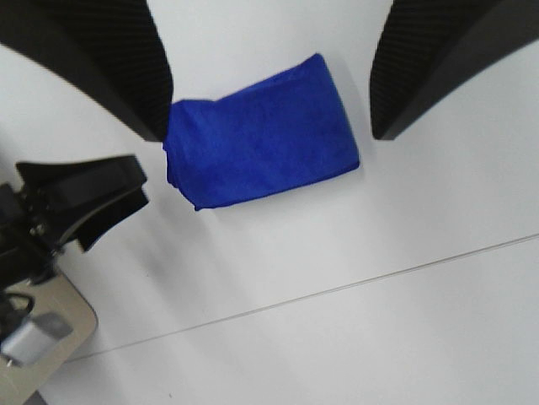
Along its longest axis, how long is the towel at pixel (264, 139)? About 18.1 centimetres
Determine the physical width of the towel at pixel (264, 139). About 9.8 centimetres
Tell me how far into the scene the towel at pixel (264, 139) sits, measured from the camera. About 37.4 centimetres
